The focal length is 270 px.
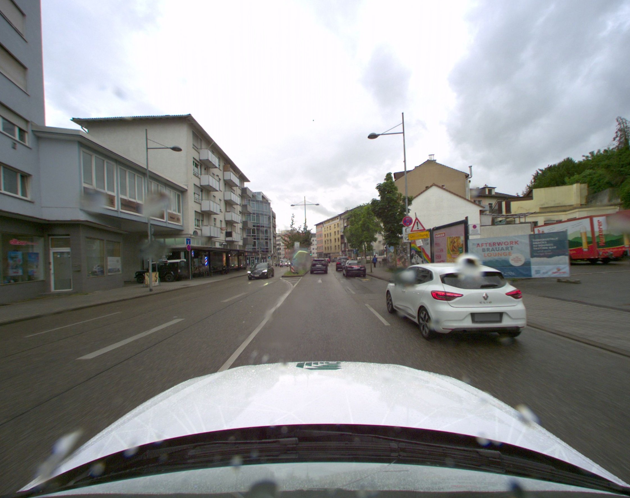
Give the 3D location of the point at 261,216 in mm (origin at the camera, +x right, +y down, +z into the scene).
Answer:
(-13172, -7963, 67616)

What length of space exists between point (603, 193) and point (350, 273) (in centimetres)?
4361

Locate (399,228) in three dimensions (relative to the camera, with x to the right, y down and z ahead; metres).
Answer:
(5.53, -1.28, 17.94)

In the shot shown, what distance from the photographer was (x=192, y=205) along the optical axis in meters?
28.2

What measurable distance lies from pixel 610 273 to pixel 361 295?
34.4 ft

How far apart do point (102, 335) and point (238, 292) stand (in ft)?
23.6

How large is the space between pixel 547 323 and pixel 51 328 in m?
12.2

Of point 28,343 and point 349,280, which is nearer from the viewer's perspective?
point 28,343

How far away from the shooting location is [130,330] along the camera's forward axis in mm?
6213

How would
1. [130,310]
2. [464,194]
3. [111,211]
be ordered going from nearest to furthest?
[130,310]
[111,211]
[464,194]

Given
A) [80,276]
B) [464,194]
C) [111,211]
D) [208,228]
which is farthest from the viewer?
[464,194]

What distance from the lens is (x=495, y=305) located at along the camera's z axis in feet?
14.5

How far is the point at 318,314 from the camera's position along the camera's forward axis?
745cm

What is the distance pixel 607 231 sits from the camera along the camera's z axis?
47.2 ft

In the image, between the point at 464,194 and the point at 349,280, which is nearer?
the point at 349,280

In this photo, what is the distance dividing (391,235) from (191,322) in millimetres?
14584

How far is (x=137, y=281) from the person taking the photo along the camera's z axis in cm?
2511

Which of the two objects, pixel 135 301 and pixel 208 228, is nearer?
pixel 135 301

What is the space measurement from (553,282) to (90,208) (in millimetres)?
23669

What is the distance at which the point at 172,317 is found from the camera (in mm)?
7447

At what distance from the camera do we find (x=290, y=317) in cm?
710

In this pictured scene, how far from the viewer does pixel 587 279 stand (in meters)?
10.4

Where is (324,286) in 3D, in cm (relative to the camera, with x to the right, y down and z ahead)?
(54, 206, 1501)
